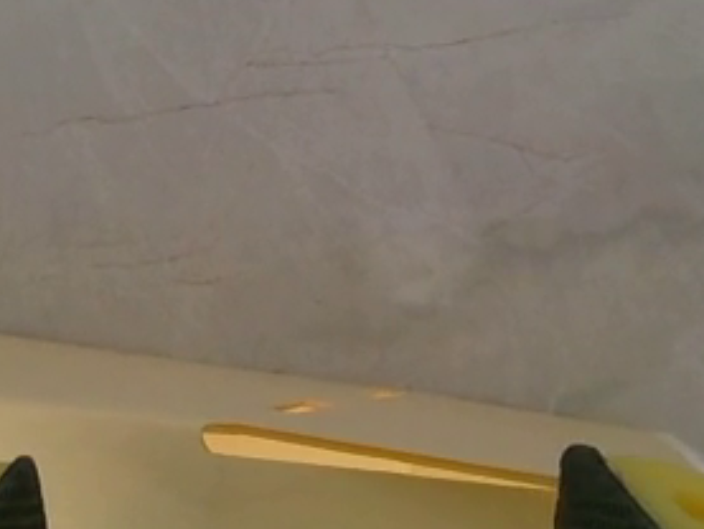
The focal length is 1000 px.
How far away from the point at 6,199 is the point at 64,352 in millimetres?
40

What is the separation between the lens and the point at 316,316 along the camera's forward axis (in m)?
0.204

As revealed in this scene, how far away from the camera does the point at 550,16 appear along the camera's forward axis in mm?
184

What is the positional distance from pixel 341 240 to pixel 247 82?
0.038 metres

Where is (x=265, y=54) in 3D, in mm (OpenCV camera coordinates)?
(-18, -43, 200)

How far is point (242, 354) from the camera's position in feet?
0.689

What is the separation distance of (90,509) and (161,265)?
0.079 m

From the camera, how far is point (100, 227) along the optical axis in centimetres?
21.6

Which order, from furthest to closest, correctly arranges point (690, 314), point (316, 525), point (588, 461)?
point (690, 314) > point (316, 525) > point (588, 461)

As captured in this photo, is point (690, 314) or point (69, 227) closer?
point (690, 314)

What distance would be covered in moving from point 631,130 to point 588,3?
0.97 inches

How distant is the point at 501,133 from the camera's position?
0.621 ft

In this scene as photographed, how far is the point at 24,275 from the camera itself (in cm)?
22.2

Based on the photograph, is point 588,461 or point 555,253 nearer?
point 588,461

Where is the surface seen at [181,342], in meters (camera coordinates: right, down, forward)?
(-0.036, 0.016, 0.213)

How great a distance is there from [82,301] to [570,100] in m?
0.112

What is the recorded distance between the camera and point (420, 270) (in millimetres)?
197

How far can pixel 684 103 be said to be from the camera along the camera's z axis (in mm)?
180

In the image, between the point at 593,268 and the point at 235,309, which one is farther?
the point at 235,309

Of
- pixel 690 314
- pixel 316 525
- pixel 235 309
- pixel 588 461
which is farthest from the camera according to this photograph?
pixel 235 309

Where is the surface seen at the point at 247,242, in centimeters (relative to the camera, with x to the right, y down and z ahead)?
(-2.2, -0.5, 20.6)

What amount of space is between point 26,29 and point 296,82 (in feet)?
0.214

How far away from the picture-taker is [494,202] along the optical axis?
7.53 inches
